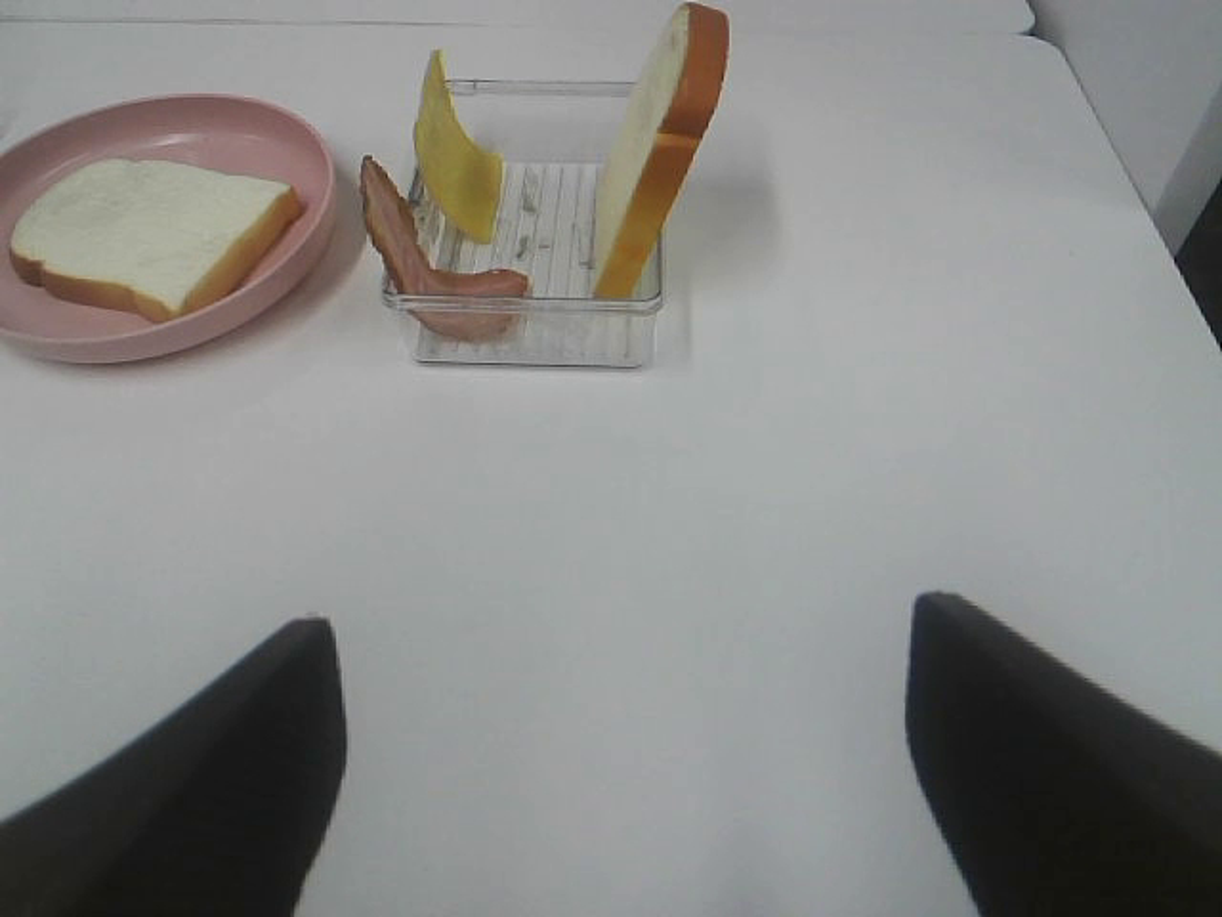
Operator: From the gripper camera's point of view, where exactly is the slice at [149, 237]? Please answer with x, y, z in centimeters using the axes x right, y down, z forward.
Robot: (-24.1, -9.7, 50.2)
